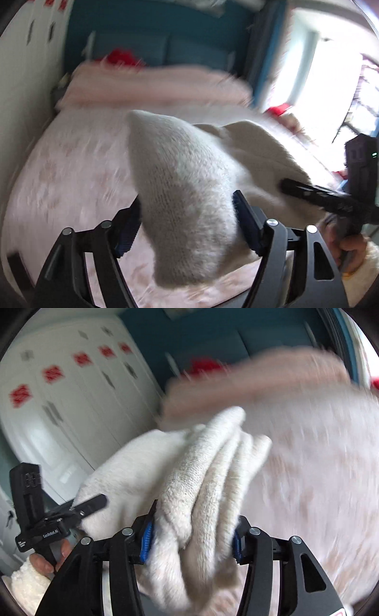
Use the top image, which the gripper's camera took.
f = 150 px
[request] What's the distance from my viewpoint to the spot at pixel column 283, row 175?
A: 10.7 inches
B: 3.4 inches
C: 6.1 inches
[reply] C: 6.1 inches
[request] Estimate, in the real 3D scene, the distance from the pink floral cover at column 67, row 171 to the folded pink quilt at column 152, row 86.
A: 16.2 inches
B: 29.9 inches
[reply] B: 29.9 inches
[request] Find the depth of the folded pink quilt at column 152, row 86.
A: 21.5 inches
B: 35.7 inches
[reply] B: 35.7 inches
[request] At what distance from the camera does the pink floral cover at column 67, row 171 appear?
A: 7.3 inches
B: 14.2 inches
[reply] B: 14.2 inches
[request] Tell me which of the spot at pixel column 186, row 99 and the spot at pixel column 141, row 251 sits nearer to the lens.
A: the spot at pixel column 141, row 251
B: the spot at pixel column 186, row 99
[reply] A: the spot at pixel column 141, row 251
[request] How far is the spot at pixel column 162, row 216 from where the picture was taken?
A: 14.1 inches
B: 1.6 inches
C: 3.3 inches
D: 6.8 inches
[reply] C: 3.3 inches
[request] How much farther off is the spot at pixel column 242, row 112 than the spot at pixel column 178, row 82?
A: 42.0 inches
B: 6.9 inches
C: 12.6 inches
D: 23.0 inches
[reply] B: 6.9 inches
